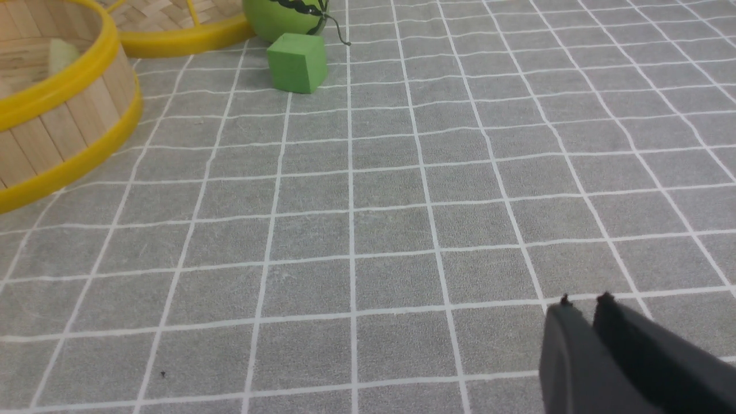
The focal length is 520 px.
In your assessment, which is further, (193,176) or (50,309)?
(193,176)

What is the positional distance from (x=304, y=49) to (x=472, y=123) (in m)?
0.146

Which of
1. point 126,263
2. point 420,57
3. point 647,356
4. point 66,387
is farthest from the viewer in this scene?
point 420,57

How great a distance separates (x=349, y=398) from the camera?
0.237 m

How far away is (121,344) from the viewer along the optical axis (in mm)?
262

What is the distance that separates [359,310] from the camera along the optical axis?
271 mm

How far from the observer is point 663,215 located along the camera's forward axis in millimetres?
313

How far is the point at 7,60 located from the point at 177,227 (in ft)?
0.828

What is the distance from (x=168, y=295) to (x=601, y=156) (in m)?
0.288

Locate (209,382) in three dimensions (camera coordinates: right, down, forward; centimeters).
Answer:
(-7.9, 7.7, 24.5)

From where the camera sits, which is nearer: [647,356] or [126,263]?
[647,356]

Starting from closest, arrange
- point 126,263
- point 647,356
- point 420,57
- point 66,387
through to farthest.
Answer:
point 647,356 → point 66,387 → point 126,263 → point 420,57

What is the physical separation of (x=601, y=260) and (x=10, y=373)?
0.308 metres

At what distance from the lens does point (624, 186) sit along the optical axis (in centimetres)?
33.4

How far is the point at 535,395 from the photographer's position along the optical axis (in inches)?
9.22

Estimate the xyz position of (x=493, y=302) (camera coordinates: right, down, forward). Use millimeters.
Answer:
(59, 45, 272)

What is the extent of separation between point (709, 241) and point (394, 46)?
0.310 m

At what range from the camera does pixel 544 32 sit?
49.7 centimetres

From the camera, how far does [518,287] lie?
0.278 m

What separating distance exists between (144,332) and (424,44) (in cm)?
35.3

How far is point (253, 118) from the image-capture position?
0.407m

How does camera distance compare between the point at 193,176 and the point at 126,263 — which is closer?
the point at 126,263

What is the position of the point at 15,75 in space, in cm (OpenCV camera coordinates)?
(-28.6, -11.1, 41.1)
